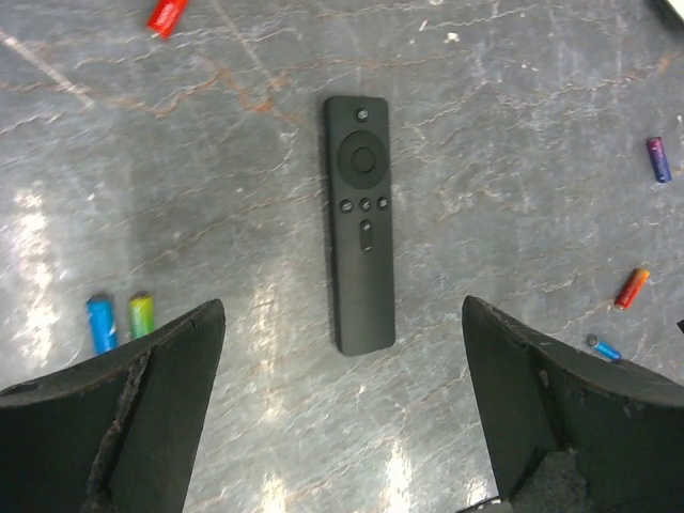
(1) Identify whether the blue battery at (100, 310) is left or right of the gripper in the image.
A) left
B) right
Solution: A
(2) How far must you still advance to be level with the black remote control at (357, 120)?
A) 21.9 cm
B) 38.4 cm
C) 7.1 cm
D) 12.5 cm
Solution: D
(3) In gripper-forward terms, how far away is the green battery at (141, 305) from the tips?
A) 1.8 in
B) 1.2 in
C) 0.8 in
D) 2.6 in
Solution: B
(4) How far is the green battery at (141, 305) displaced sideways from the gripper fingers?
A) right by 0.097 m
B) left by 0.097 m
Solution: B
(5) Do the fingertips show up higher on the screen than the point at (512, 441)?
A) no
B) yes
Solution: B
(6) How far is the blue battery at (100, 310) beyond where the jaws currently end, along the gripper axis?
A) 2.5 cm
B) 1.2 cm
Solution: A
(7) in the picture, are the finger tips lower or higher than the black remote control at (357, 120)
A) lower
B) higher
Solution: A
